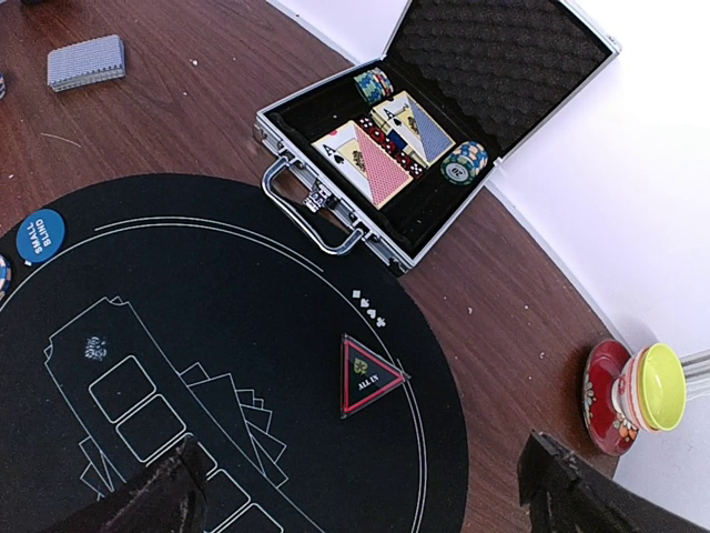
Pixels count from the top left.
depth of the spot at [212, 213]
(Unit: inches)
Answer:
12.0
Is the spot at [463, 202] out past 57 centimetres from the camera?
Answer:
No.
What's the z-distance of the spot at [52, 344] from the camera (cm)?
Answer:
21.4
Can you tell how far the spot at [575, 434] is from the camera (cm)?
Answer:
36.8
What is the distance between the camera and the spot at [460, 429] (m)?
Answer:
0.316
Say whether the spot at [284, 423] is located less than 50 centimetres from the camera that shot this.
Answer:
Yes.
